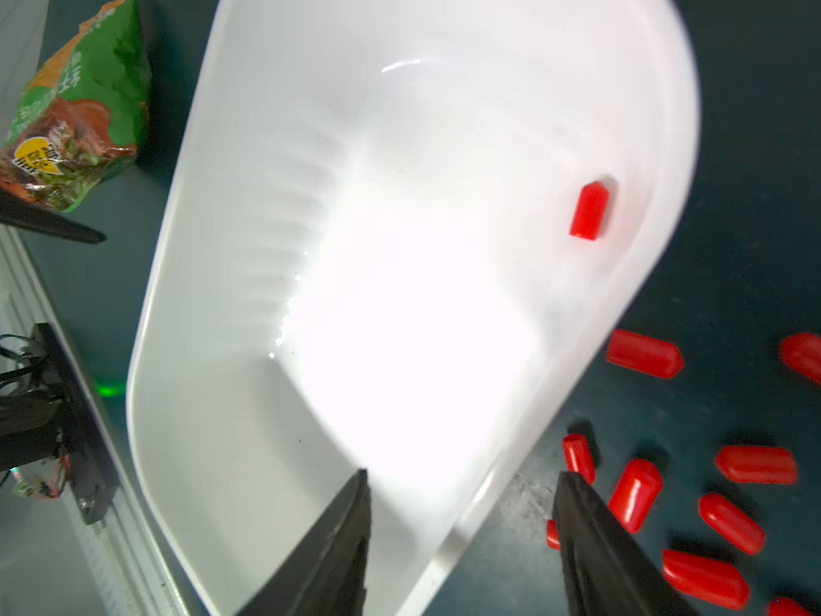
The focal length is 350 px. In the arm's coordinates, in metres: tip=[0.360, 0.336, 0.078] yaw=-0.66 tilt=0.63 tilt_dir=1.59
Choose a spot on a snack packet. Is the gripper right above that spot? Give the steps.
Snack packet: at (75, 135)
Going straight down, the gripper lands at: (515, 427)
Gap right in the picture ≈ -0.270 m
Gap up in the picture ≈ 0.149 m
Picture right, in the arm's axes = (cos(yaw), sin(yaw)) = (cos(-0.66), sin(-0.66)) = (0.790, -0.613)
Picture up, in the arm's axes = (-sin(yaw), cos(yaw)) = (0.613, 0.790)
Move = gap right · picture right + gap up · picture up = -0.270 · (0.790, -0.613) + 0.149 · (0.613, 0.790) = (-0.122, 0.283) m
Goal = tip + move = (0.360, 0.336) + (-0.122, 0.283) = (0.238, 0.619) m
Length of the move = √((-0.122)² + 0.283²) = 0.308 m
Lined up (within 0.02 m)? 0.308 ≥ 0.02, so no
